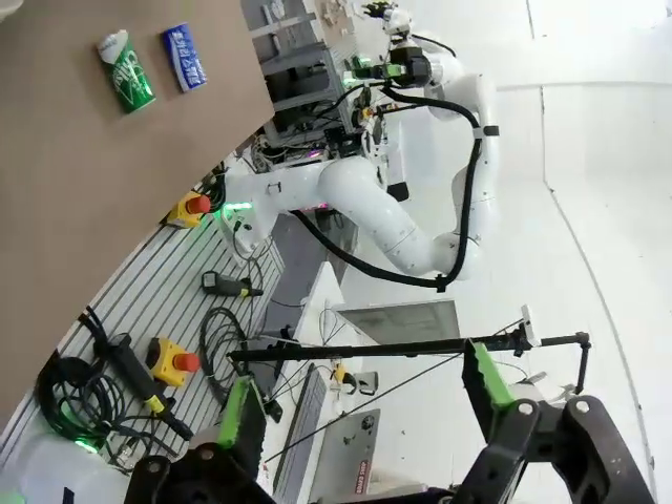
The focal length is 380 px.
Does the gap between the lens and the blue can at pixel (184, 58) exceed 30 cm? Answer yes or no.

yes

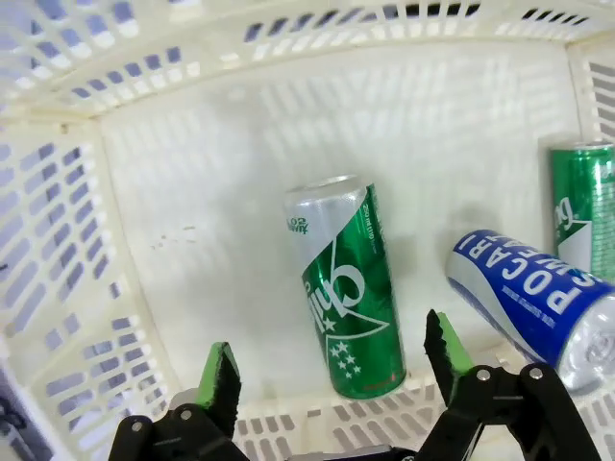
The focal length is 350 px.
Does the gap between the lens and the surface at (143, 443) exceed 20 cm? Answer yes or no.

no

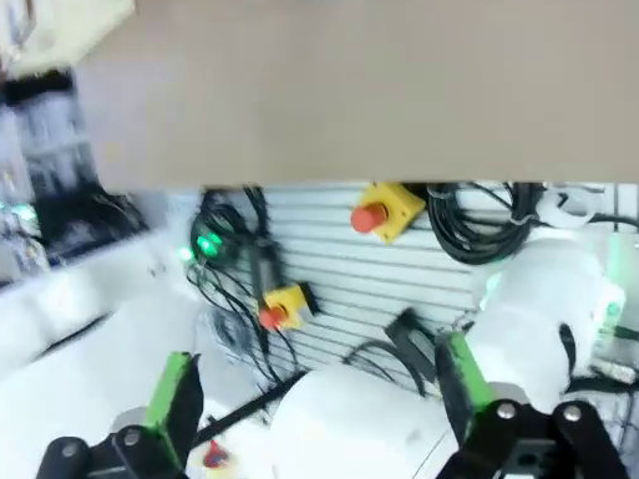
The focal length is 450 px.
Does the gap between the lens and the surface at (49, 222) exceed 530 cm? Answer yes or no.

no

